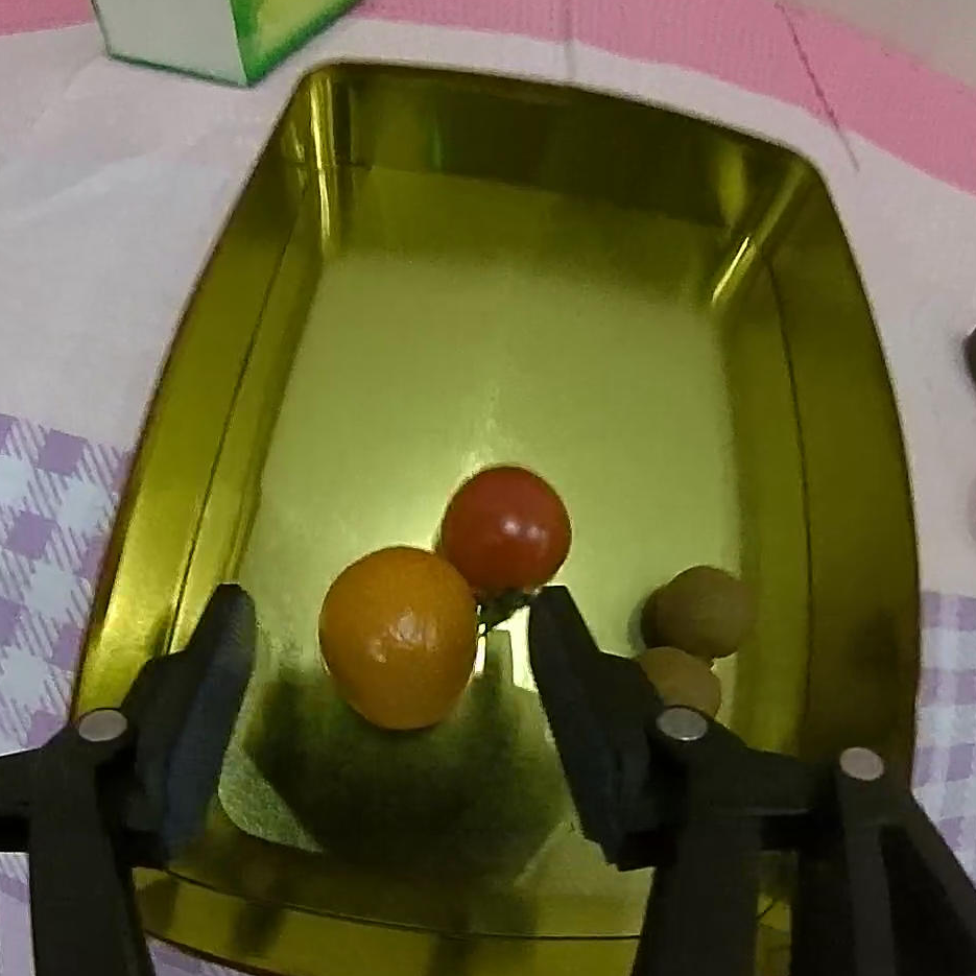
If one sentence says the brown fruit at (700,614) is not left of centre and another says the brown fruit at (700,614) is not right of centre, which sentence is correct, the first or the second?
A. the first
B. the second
A

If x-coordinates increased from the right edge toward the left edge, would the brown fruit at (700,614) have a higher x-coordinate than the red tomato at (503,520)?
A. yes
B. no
B

